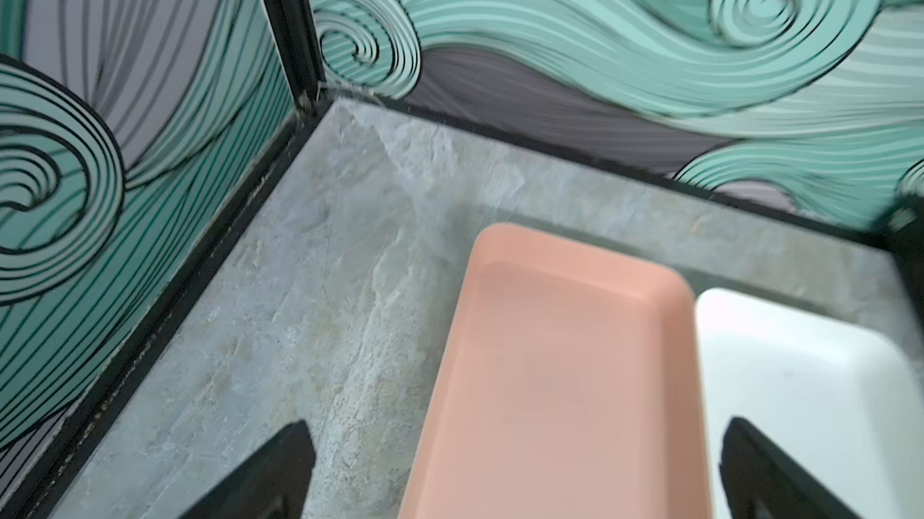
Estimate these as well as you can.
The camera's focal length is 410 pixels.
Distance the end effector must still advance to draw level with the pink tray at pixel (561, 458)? 0.117 m
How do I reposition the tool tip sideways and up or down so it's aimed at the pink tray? right 0.033 m / down 0.192 m
